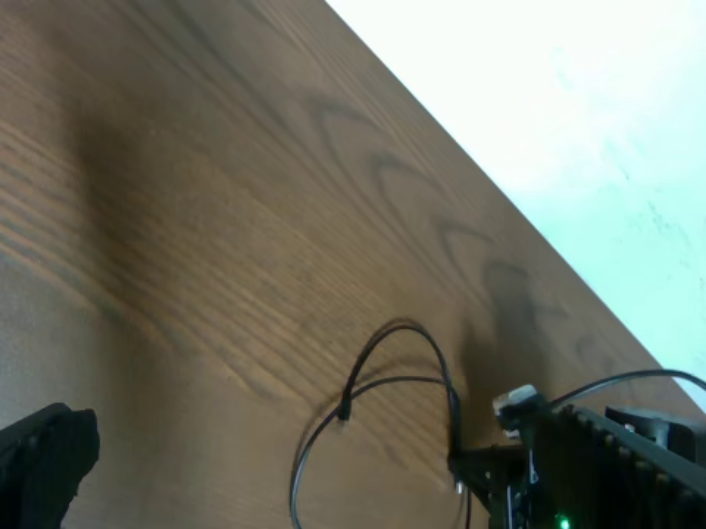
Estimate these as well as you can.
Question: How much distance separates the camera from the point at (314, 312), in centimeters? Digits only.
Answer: 43.7

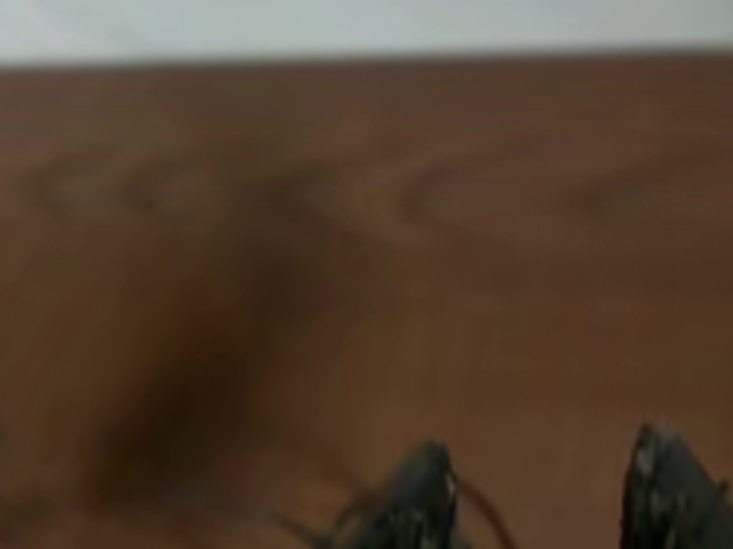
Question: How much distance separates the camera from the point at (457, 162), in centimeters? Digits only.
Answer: 58.0

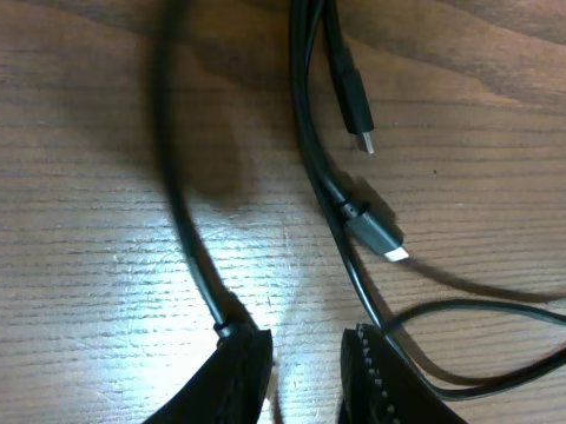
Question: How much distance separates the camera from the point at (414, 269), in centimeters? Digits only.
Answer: 14.6

